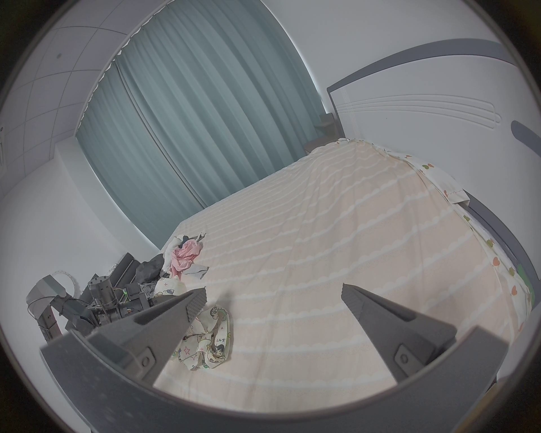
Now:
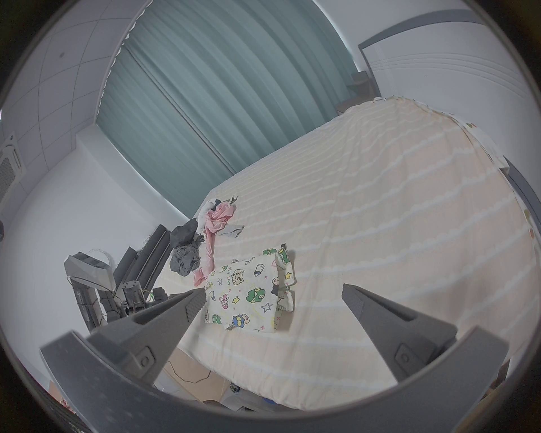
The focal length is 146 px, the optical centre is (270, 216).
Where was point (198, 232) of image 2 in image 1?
[164, 270]
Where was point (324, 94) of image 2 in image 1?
[294, 134]
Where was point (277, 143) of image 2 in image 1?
[247, 180]
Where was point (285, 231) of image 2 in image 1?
[246, 276]
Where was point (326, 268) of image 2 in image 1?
[281, 315]
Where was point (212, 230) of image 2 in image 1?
[178, 269]
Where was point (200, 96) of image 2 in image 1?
[177, 127]
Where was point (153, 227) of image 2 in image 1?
[120, 256]
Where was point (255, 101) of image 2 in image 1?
[229, 138]
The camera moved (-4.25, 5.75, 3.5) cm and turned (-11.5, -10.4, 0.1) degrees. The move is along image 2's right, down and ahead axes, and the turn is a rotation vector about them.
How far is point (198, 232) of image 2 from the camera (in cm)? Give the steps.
Same point in image 1: (164, 270)
Lens distortion: too large to triangulate
Depth ~ 80.5 cm
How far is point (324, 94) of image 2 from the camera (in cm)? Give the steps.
Same point in image 1: (294, 134)
Lens distortion: too large to triangulate
Depth ~ 108.6 cm
